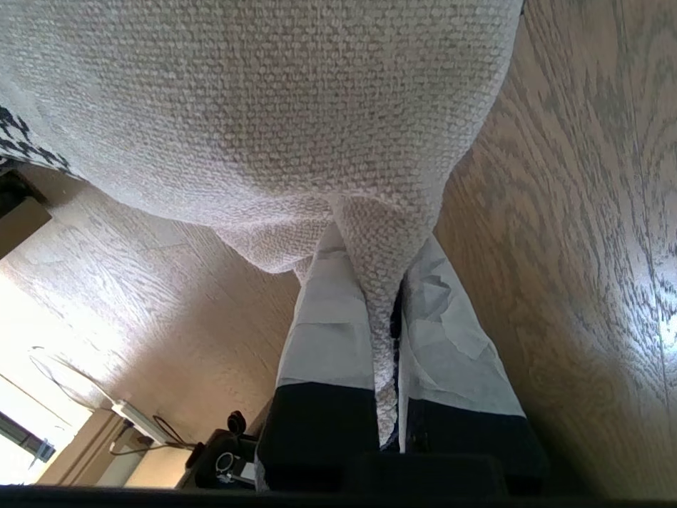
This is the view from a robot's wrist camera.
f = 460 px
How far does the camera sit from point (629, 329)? approx. 41.1 cm
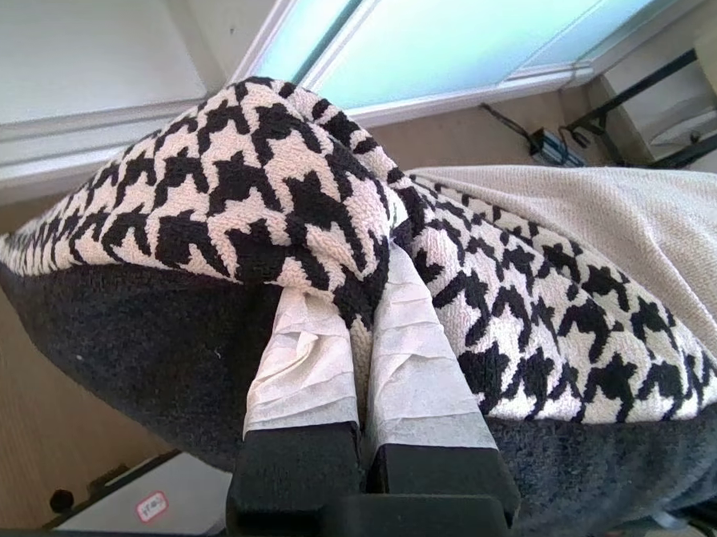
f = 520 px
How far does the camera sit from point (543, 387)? approx. 15.8 cm
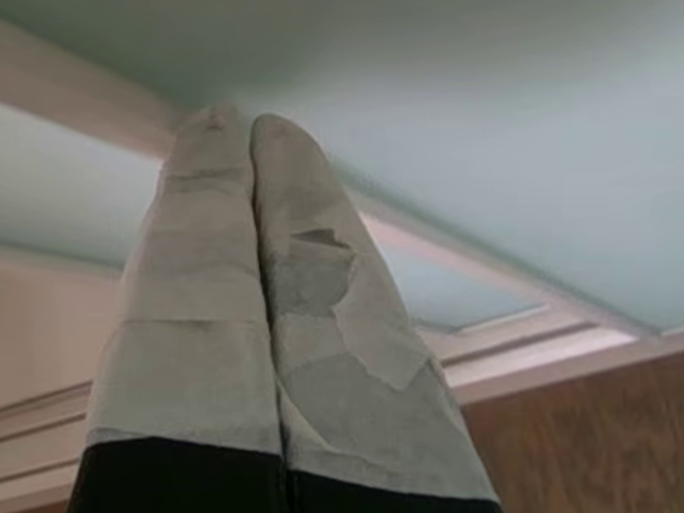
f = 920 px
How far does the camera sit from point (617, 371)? approx. 79.8 cm
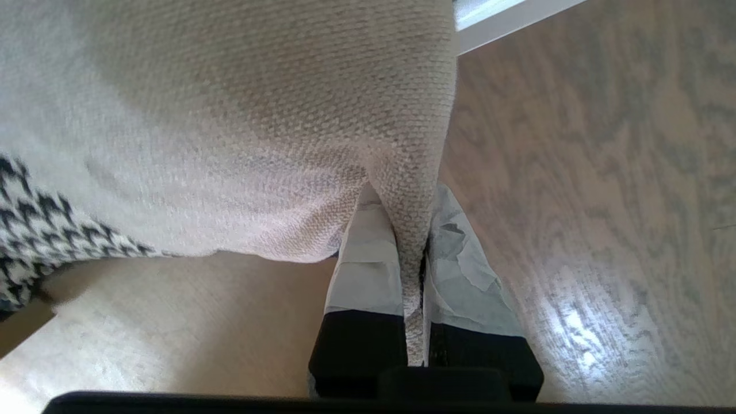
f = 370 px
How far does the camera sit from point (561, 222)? approx. 32.0 cm
